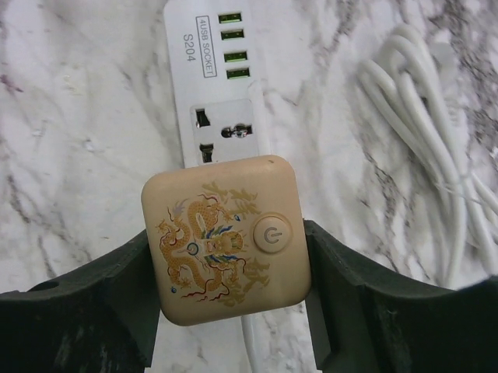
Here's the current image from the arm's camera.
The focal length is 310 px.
The side-to-side move that centers the gripper on the white power strip is 1.4 cm left.
The approach depth from the fingertips to the white power strip is about 9.9 cm.
